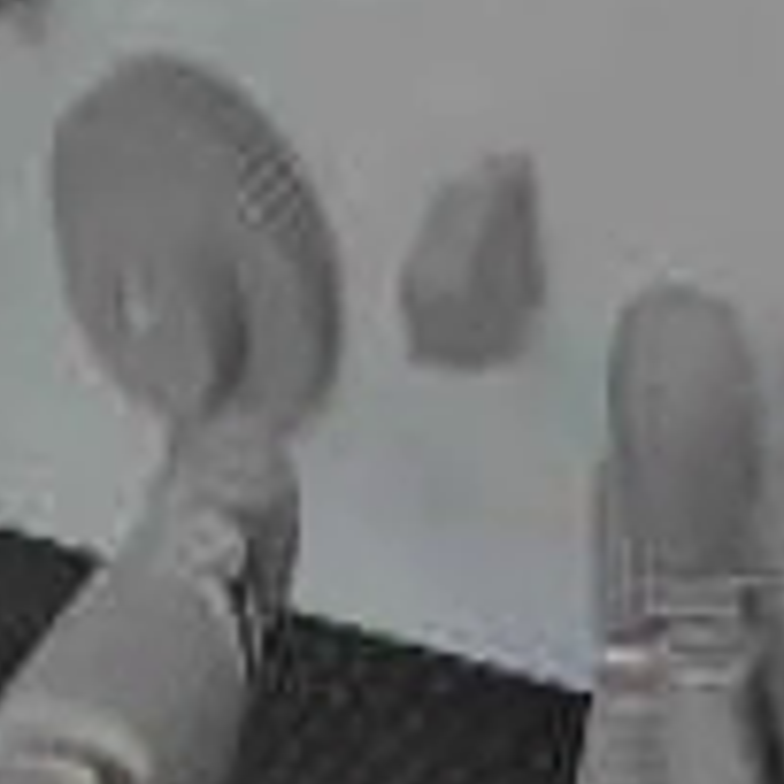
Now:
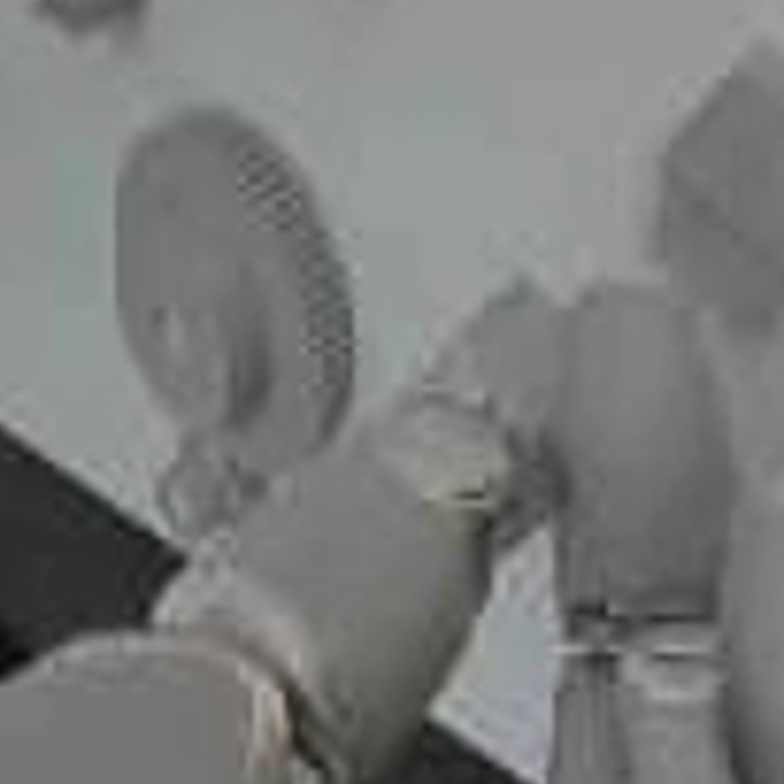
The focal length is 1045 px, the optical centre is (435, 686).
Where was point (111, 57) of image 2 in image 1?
[19, 46]
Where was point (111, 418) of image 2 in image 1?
[91, 450]
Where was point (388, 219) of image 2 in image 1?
[348, 104]
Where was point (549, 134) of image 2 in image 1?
out of view
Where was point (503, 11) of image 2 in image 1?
out of view
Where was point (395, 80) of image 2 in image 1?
out of view
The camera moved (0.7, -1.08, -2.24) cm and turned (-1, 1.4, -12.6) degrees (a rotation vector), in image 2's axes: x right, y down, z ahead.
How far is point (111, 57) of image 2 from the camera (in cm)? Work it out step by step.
Same point in image 1: (19, 46)
Lens distortion: too large to triangulate
Depth by eye ~ 18.8 cm
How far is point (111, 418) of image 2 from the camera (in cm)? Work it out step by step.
Same point in image 1: (91, 450)
Lens distortion: too large to triangulate
Depth by eye ~ 26.2 cm
